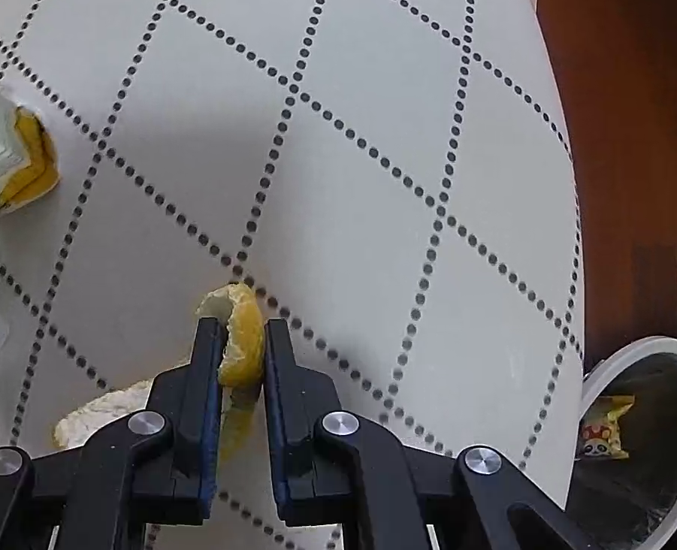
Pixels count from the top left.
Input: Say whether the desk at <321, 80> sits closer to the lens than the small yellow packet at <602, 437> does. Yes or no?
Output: Yes.
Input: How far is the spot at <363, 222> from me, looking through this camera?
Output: Approximately 14.2 cm.
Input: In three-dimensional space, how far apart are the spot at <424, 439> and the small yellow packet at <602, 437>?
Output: Approximately 45.3 cm.
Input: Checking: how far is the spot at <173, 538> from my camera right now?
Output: Approximately 12.9 cm.
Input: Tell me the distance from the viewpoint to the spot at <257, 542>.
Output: Approximately 13.3 cm.
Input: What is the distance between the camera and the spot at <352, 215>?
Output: Approximately 14.2 cm.
